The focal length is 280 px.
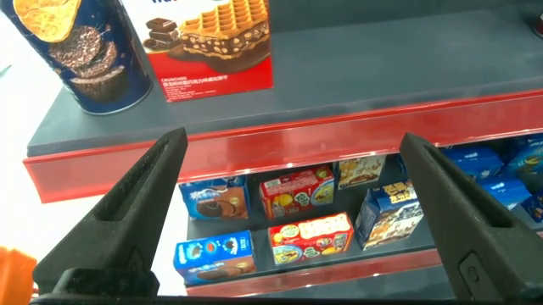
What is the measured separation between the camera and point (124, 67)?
209 mm

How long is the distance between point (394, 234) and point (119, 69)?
1.543ft

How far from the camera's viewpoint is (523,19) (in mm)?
298

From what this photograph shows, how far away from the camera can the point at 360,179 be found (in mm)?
568

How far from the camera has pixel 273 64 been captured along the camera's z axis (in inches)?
10.15

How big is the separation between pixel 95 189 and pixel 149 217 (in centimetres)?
15.9

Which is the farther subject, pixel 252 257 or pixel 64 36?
pixel 252 257

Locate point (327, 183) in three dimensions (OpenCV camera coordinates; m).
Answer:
(0.105, 0.050, 0.511)

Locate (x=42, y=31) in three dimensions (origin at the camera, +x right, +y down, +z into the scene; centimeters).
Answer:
(-14.7, -8.0, 17.6)

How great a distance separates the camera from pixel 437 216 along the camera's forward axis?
98 mm

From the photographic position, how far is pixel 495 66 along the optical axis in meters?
0.24

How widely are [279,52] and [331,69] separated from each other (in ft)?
0.18

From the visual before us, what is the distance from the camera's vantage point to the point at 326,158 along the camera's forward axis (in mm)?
223

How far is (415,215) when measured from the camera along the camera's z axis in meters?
0.44

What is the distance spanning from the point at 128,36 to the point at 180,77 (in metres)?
0.05

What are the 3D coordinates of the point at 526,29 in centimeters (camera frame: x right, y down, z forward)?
(26.4, -13.1, 28.4)

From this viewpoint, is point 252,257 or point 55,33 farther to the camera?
point 252,257

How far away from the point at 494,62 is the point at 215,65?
0.25m

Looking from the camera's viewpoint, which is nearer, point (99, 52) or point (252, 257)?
point (99, 52)

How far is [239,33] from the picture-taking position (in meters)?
0.19

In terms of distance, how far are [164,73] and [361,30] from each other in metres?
0.21
